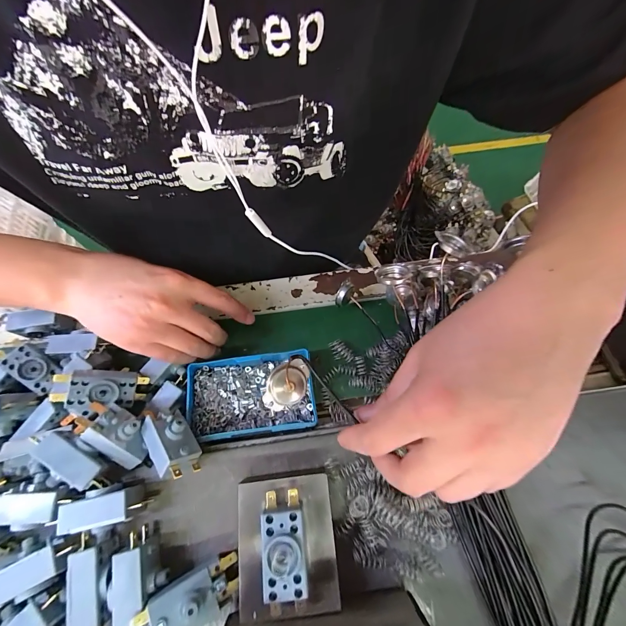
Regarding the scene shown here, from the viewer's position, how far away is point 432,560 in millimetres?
221

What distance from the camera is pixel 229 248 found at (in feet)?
1.00

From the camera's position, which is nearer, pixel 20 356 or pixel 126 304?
pixel 126 304

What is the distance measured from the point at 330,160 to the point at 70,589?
1.143 ft

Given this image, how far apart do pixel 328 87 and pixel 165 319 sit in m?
0.20

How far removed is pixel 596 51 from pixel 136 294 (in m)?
0.34

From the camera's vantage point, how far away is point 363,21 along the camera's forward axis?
163 millimetres

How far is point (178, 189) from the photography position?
232mm

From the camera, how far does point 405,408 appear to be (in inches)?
5.92

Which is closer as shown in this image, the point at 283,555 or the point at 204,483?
the point at 283,555

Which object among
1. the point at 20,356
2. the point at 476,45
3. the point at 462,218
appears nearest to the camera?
the point at 476,45

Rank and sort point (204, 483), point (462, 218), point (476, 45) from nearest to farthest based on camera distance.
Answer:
point (476, 45), point (204, 483), point (462, 218)

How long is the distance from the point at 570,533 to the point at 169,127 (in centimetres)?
40.7

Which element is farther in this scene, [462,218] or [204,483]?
[462,218]

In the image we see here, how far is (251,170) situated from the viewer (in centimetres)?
22.8

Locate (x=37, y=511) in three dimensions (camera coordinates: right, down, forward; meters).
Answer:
(-0.195, 0.141, 0.213)

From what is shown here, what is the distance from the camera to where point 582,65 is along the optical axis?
0.18 metres

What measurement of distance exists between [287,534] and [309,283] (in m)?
0.23

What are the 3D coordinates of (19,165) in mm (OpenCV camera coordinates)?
(-201, -101, 206)

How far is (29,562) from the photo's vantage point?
0.20 metres

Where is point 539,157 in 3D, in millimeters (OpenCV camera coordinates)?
(716, -492, 950)

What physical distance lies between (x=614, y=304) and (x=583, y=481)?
0.639 ft

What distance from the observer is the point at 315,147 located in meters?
0.22
